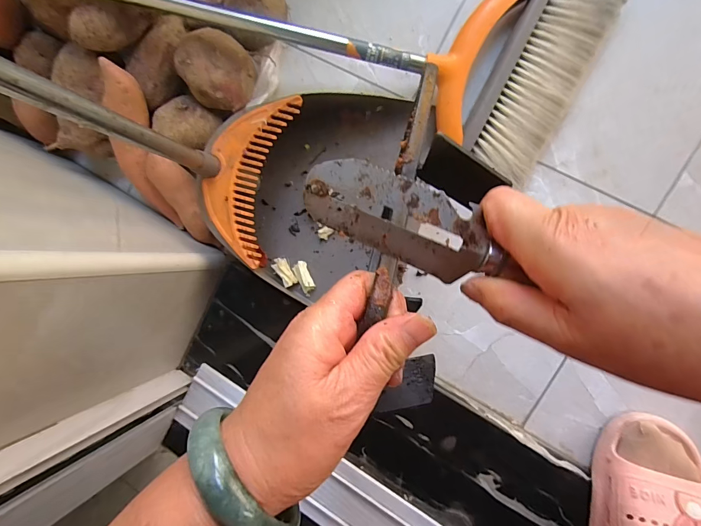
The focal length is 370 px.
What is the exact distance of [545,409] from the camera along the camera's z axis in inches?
16.90

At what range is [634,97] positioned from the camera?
1.323 feet

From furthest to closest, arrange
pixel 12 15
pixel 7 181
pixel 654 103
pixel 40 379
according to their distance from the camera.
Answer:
pixel 12 15 > pixel 654 103 > pixel 7 181 > pixel 40 379

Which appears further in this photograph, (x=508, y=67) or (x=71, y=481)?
(x=508, y=67)

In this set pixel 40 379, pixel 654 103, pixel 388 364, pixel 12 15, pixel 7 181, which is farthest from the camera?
pixel 12 15

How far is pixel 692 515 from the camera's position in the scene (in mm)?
352

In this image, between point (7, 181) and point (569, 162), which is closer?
point (7, 181)

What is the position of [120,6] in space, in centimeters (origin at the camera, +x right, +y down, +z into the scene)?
(-25.2, -28.1, 40.7)

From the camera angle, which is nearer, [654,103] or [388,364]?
[388,364]

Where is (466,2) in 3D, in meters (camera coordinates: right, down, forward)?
(0.136, -0.305, 0.436)

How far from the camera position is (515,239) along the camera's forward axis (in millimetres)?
157

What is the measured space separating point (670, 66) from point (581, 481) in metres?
0.46

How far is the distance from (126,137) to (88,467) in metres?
0.32

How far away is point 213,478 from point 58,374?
243mm

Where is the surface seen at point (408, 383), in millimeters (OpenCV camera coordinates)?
(41, 85, 263)

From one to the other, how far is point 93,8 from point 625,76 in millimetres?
582

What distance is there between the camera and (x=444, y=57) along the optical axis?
0.40 metres

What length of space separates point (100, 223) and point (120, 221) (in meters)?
0.04

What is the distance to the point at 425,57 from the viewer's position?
0.40 meters

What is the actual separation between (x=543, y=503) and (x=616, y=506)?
7.1 cm

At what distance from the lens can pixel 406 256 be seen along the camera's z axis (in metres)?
0.18

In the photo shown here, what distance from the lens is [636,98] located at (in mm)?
403

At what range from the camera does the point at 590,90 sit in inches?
16.22
